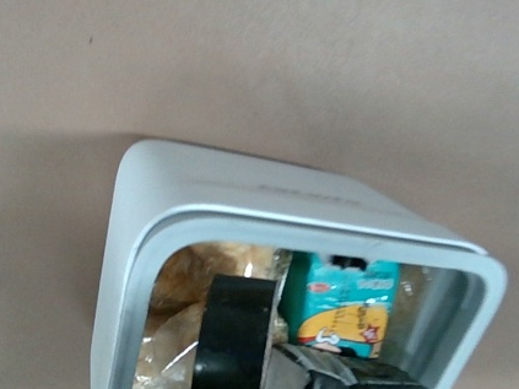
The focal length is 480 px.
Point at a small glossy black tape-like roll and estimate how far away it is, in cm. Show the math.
Position in the image: (231, 368)
Opposite edges: (196, 361), (261, 370)
Apparent size = sqrt((261 - 196)^2 + (370 - 361)^2) = 66 px
Real size ≈ 1.9 cm
Distance from the camera = focal length * real size / apparent size = 480 * 1.9 / 66 = 13.8 cm
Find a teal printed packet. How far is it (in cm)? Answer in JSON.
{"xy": [342, 308], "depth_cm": 19.0}
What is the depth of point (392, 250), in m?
0.160
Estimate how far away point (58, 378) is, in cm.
28.7
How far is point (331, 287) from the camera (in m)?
0.184
